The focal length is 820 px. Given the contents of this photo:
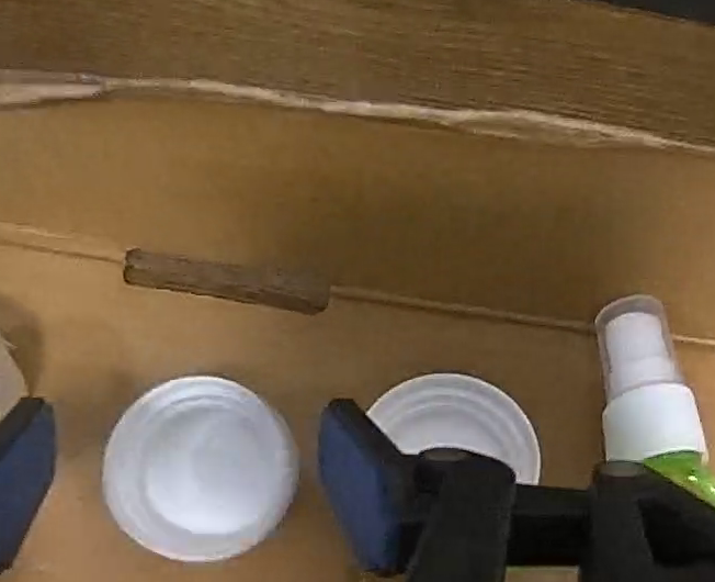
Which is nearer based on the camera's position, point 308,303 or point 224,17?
point 308,303

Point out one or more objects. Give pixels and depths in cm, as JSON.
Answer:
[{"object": "green spray bottle", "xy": [654, 415], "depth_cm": 16.8}, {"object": "white lid", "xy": [201, 467], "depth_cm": 17.6}]

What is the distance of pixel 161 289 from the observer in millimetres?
220

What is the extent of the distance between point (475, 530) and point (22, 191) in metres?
0.173

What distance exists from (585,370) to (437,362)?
0.125ft

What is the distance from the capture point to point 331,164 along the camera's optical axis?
0.583 feet

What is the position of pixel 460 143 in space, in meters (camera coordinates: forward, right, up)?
(0.165, 0.021, 0.030)

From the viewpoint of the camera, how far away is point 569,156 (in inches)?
6.32

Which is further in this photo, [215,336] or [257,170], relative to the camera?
[215,336]

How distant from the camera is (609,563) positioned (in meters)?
0.076

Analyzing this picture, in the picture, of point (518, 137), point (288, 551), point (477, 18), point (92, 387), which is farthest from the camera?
point (477, 18)

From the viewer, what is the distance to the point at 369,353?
0.207 m

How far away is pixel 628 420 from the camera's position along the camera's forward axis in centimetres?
17.1

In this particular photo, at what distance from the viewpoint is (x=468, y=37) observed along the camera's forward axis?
0.278m

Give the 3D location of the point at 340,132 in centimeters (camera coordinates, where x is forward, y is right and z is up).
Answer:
(16.9, -0.3, 3.3)

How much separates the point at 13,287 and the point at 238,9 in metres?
0.138

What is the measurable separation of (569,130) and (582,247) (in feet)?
0.113

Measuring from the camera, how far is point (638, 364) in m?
0.177
